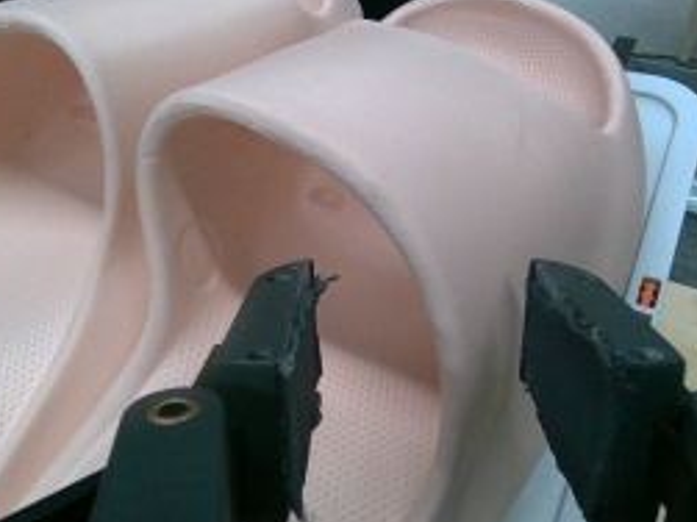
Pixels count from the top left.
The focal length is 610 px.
Operator: How distant is the surface at (601, 409) from the surface at (262, 492)? Round it.
Robot: Around 4 centimeters
Operator: What's the depth of the surface at (565, 370) in this frame? Round it.
Robot: Around 8 centimeters
Operator: How far away from the viewer does the surface at (601, 409) sit? Round it.
Robot: Around 7 centimeters
Operator: Compute the depth of the surface at (129, 437) in camera coordinates. Round it.
Robot: Around 7 centimeters
Operator: Can you tell if the surface at (54, 445) is closer to the camera than the surface at (262, 492)? Answer yes or no.
Robot: No
Operator: From where the camera is, is the surface at (143, 442) the more distant one compared to the surface at (309, 242)? Answer yes or no.
Robot: No
